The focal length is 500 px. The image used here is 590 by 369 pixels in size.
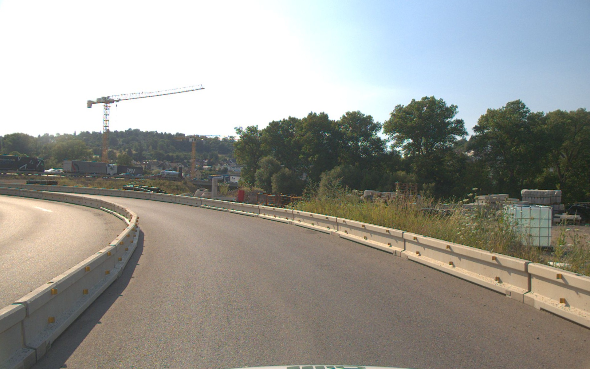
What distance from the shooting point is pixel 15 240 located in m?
13.8

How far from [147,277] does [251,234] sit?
6.57m

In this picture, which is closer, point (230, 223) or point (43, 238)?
point (43, 238)

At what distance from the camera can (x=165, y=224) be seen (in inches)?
730

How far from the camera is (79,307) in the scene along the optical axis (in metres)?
5.66

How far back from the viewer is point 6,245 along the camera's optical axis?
1245 cm

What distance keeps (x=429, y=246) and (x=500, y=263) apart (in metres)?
2.23

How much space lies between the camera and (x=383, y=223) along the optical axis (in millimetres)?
12463

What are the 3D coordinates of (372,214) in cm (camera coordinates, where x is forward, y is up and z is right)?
(1300, -82, 192)

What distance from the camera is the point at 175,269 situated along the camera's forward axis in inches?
349

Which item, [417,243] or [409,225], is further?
[409,225]

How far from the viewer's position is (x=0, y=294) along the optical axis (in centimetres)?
711

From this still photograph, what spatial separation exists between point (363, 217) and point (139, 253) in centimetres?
610

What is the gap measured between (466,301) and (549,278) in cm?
103

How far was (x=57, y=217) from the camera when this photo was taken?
21.7 metres

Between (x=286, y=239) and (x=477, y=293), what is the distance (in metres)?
7.00

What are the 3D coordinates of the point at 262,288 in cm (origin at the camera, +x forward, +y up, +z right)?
(723, -149, -54)

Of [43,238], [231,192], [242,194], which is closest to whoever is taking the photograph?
[43,238]

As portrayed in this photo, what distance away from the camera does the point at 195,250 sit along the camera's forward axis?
11.4 m

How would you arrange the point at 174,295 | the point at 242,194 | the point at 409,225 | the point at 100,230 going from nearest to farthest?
the point at 174,295 < the point at 409,225 < the point at 100,230 < the point at 242,194

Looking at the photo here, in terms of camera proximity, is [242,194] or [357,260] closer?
[357,260]

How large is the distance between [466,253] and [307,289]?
2.66 meters

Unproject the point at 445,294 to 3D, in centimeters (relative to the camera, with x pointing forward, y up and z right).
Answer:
(685, -148, 201)
